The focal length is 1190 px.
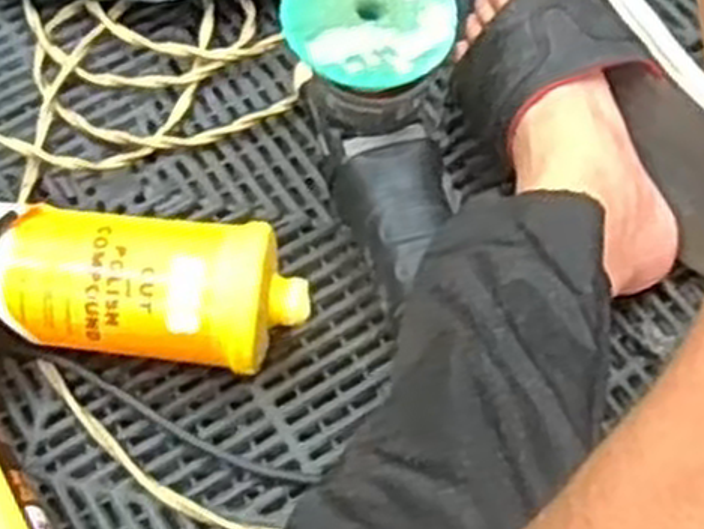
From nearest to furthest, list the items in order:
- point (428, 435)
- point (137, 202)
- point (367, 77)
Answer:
point (428, 435), point (367, 77), point (137, 202)

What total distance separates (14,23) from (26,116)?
0.294ft

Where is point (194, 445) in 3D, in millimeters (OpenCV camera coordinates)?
(-90, 103, 677)

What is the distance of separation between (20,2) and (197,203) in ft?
0.70

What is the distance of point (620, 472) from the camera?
0.22 m

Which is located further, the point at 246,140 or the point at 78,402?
the point at 246,140

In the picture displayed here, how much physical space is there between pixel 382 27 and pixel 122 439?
0.27 metres

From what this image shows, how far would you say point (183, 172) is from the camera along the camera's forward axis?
0.77m

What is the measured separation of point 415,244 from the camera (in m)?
0.68

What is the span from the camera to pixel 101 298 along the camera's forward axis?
642mm

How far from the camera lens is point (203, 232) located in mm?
655

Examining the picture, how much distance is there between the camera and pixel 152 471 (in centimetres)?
66.9

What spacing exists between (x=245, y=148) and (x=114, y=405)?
0.641 feet

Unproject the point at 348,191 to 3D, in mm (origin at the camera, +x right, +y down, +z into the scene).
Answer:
(-2, -43, 699)

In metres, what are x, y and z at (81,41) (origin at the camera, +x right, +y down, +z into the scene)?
(-0.187, -0.154, 0.813)

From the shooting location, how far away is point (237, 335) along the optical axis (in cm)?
64.5

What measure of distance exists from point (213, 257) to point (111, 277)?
0.06 metres

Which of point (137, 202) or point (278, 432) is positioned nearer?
point (278, 432)

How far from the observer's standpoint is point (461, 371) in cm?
54.2

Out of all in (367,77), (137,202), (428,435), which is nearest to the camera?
(428,435)

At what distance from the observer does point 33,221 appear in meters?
0.64

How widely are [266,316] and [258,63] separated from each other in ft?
0.75
